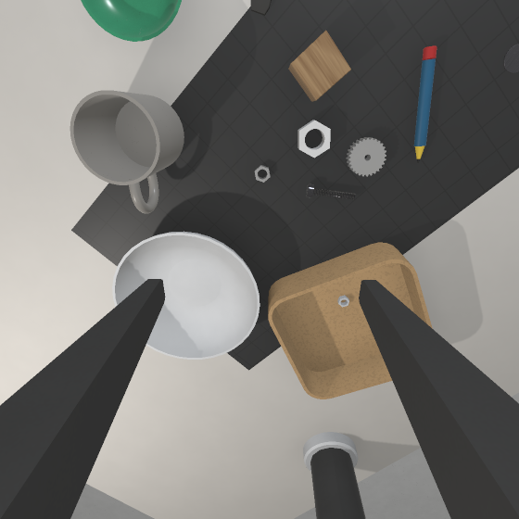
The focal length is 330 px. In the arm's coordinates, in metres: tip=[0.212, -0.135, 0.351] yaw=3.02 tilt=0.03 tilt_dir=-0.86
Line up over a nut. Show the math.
Nut: at (262, 168)
Going straight down, the gripper lands at: (267, 169)
Error right in the picture ≈ -0.005 m
Error up in the picture ≈ 0.001 m
Picture right, in the arm's axes = (cos(yaw), sin(yaw)) = (cos(3.02), sin(3.02)) = (-0.993, 0.121)
Picture up, in the arm's axes = (-sin(yaw), cos(yaw)) = (-0.121, -0.993)
Move = error right × picture right + error up × picture up = -0.005 × (-0.993, 0.121) + 0.001 × (-0.121, -0.993) = (0.005, -0.002) m
Target = tip + move = (0.212, -0.135) + (0.005, -0.002) = (0.217, -0.137) m
Distance to move = √(0.005² + (-0.002)²) = 0.005 m
Lined up already (within 0.02 m)? 0.005 < 0.02, so yes
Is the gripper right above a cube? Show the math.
Cube: at (319, 67)
Going straight down, the gripper lands at: (267, 169)
Error right in the picture ≈ 0.046 m
Error up in the picture ≈ 0.094 m
Picture right, in the arm's axes = (cos(yaw), sin(yaw)) = (cos(3.02), sin(3.02)) = (-0.993, 0.121)
Picture up, in the arm's axes = (-sin(yaw), cos(yaw)) = (-0.121, -0.993)
Move = error right × picture right + error up × picture up = 0.046 × (-0.993, 0.121) + 0.094 × (-0.121, -0.993) = (-0.057, -0.088) m
Target = tip + move = (0.212, -0.135) + (-0.057, -0.088) = (0.155, -0.223) m
Distance to move = √((-0.057)² + (-0.088)²) = 0.105 m
Lined up (within 0.02 m)? 0.105 ≥ 0.02, so no
